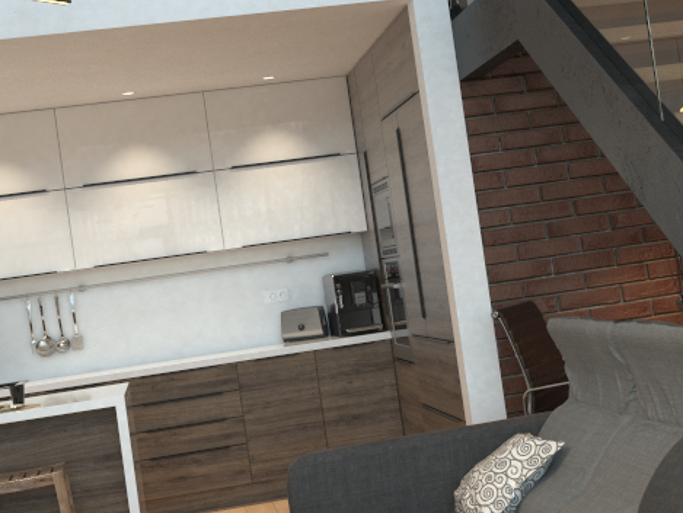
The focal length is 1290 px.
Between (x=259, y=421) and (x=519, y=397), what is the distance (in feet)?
6.88

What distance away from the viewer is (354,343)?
24.4ft

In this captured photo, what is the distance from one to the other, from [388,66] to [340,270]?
6.26 ft

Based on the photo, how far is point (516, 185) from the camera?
5.77m

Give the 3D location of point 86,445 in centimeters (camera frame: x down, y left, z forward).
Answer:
(82, 110, 569)

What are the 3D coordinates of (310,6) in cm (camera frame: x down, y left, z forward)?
(-110, 13, 565)

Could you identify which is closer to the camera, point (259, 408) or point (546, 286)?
point (546, 286)

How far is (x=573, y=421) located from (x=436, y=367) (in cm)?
221

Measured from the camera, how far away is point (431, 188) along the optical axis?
586cm

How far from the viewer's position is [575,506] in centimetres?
364

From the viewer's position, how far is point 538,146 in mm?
5790

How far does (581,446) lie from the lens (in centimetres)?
393

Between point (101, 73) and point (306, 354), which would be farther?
point (306, 354)

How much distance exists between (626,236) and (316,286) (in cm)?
266

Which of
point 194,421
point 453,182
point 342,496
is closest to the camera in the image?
point 342,496

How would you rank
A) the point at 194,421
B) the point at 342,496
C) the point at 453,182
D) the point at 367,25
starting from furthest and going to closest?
1. the point at 194,421
2. the point at 367,25
3. the point at 453,182
4. the point at 342,496

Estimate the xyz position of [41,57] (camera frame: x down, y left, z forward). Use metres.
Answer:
(-0.91, 1.37, 5.98)

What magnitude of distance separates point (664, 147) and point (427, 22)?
2.35 meters

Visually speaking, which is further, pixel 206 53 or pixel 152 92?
pixel 152 92

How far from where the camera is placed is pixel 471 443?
436 cm

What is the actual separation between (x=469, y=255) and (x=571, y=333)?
1.63m

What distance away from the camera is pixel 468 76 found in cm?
562

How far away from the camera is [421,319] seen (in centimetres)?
652
